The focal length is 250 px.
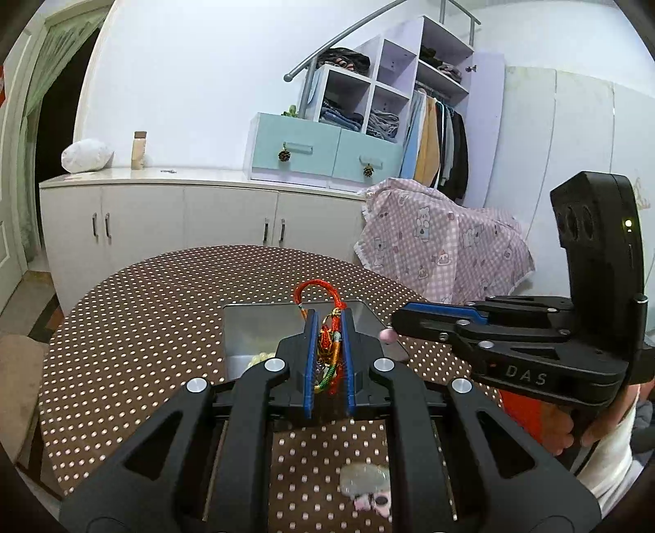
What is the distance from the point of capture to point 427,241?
0.891 metres

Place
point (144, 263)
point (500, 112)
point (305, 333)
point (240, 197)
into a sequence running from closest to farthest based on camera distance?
point (305, 333), point (144, 263), point (240, 197), point (500, 112)

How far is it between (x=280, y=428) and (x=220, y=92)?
1.436 meters

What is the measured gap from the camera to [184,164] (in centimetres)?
114.4

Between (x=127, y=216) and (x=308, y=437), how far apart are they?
100.2 centimetres

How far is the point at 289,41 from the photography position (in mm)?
1049

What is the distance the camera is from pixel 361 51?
1075 millimetres

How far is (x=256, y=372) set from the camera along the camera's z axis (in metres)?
0.073

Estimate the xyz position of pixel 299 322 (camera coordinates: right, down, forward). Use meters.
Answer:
(-0.029, 0.067, 0.240)

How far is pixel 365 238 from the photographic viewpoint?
1.169m

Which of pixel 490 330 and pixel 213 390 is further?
pixel 490 330

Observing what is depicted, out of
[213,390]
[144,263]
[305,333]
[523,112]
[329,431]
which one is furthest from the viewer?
[523,112]

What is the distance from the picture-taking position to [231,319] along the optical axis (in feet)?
0.686

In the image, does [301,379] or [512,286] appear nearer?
[301,379]

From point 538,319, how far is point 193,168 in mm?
1423

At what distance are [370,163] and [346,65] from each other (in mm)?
516

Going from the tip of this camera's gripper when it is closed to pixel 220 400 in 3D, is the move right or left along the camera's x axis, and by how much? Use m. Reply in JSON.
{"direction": "left", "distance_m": 0.034}

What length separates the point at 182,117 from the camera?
3.378 feet

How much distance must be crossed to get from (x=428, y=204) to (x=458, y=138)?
2.298 ft

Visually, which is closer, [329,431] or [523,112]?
[329,431]

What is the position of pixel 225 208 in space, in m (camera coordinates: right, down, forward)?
(-0.399, -0.173, 0.906)

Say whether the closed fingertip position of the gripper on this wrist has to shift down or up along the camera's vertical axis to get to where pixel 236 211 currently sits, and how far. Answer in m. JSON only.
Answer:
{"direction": "up", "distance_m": 0.197}

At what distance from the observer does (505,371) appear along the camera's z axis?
75mm

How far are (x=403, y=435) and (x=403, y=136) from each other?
1365 mm

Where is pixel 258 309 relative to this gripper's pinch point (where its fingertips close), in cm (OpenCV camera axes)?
(-6.3, 1.5, 8.6)

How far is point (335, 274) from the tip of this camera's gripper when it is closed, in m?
0.330

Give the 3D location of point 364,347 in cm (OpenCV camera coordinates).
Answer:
(1.3, 3.6, 9.2)
